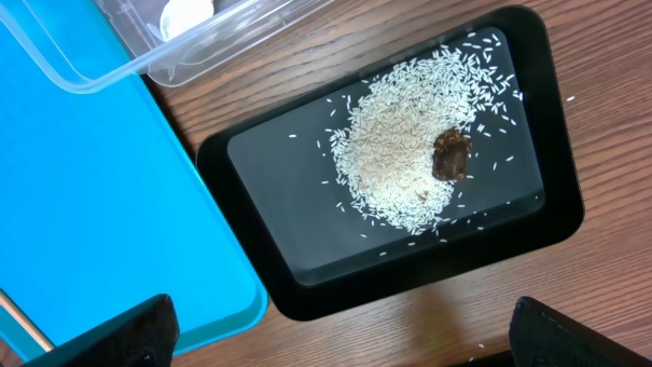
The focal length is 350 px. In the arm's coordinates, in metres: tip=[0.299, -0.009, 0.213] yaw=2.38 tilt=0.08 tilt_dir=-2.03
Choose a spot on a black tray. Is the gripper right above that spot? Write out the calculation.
Black tray: pixel (324, 269)
Spot straight below the gripper: (349, 139)
Offset right in the image ≈ -0.023 m
Offset up in the image ≈ -0.132 m
Image right, in the arm's axes = (cos(yaw), sin(yaw)) = (cos(2.38), sin(2.38)) = (-0.724, 0.690)
Image up, in the arm's axes = (-sin(yaw), cos(yaw)) = (-0.690, -0.724)
Move = offset right × image right + offset up × image up = -0.023 × (-0.724, 0.690) + (-0.132) × (-0.690, -0.724) = (0.108, 0.080) m
Goal = tip + move = (0.299, -0.009) + (0.108, 0.080) = (0.407, 0.071) m
Distance to move = √(0.108² + 0.080²) = 0.134 m
Lined up (within 0.02 m)? 0.134 ≥ 0.02, so no
